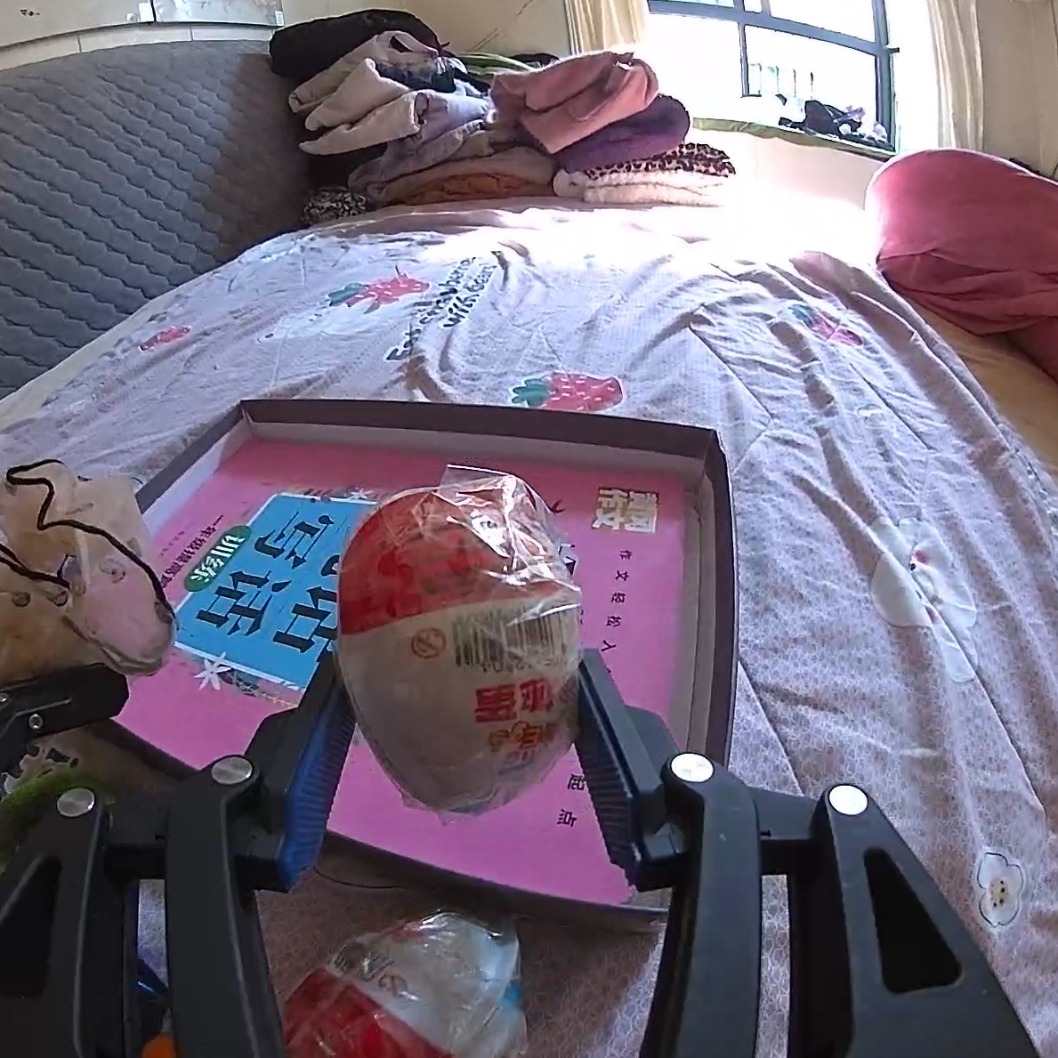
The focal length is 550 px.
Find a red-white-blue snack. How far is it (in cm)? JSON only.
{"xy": [461, 601], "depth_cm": 9.5}
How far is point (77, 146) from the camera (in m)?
0.581
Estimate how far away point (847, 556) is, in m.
0.214
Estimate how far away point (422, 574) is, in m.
0.099
